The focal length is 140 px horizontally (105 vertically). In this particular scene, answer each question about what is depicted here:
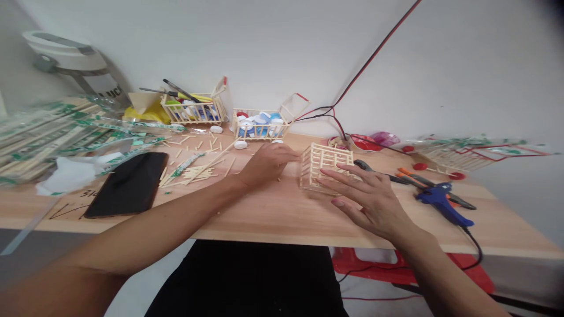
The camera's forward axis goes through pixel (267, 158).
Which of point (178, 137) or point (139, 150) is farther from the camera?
point (178, 137)

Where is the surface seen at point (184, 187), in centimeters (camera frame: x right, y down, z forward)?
(-16.2, 7.6, 27.3)

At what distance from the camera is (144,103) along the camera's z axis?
0.305m

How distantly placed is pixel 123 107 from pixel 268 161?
43.9 centimetres

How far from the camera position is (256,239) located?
23.1 centimetres

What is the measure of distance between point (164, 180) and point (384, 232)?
1.245ft

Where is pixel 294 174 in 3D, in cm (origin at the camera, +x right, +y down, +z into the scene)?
(6.5, 5.3, 34.4)

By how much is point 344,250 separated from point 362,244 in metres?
0.734

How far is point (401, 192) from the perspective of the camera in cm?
37.8

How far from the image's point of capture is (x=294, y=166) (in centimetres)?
36.8

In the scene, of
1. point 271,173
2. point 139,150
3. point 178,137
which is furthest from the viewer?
point 178,137

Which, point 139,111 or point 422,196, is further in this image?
point 422,196

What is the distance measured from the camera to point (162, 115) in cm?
35.8

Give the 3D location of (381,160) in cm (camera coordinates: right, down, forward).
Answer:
(37.9, 0.9, 46.6)

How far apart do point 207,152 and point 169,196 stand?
0.145 m

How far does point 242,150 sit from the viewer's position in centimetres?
37.1

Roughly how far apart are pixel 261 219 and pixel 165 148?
30.1 centimetres

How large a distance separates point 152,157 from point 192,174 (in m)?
0.106

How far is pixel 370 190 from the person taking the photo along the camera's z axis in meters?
0.206

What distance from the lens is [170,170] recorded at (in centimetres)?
29.5

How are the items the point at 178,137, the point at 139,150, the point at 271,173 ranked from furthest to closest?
1. the point at 178,137
2. the point at 139,150
3. the point at 271,173

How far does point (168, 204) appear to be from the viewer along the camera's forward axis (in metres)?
0.201

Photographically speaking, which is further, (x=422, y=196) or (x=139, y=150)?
(x=422, y=196)
